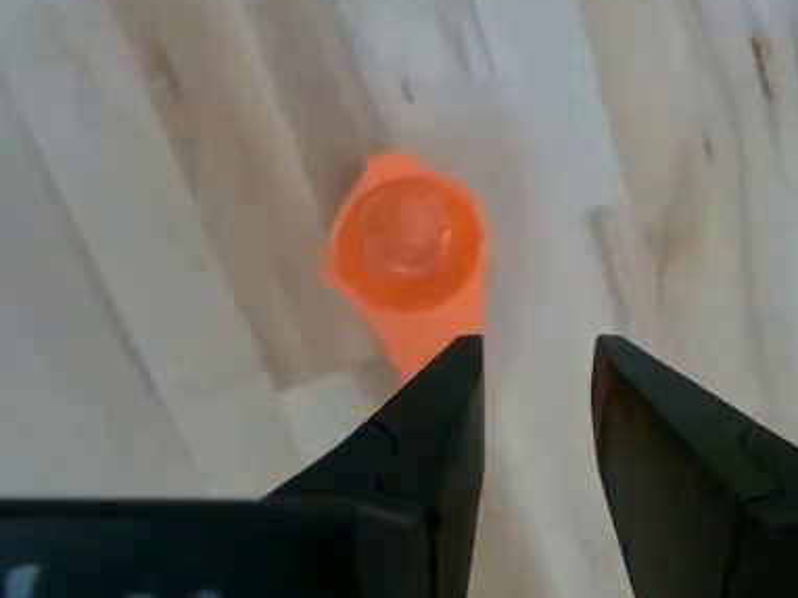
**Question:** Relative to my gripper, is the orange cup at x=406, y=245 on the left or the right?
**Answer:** Left.

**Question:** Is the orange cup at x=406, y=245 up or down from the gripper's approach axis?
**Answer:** Down.

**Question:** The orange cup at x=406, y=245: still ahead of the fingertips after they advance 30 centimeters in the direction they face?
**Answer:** No.

